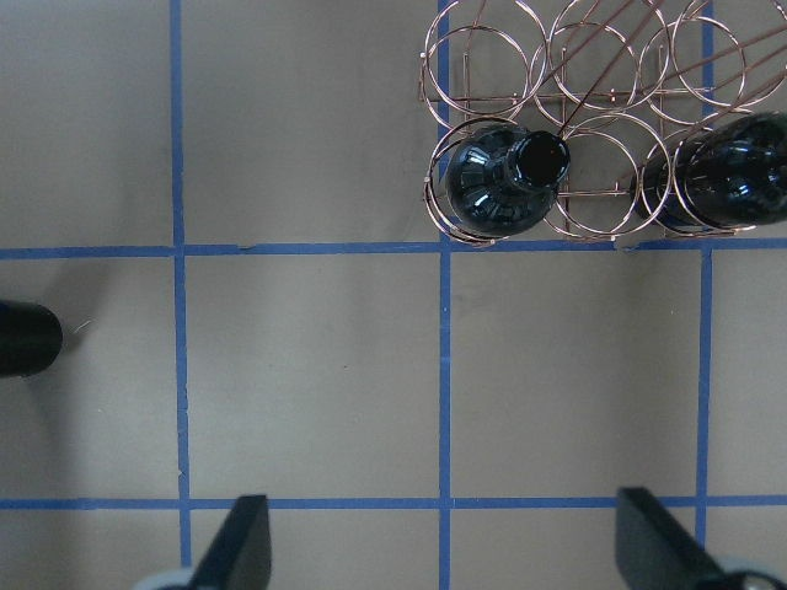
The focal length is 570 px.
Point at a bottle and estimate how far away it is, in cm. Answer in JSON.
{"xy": [507, 171], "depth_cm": 28.0}
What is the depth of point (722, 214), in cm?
38.8
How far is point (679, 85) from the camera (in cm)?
51.1
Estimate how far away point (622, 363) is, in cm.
52.3
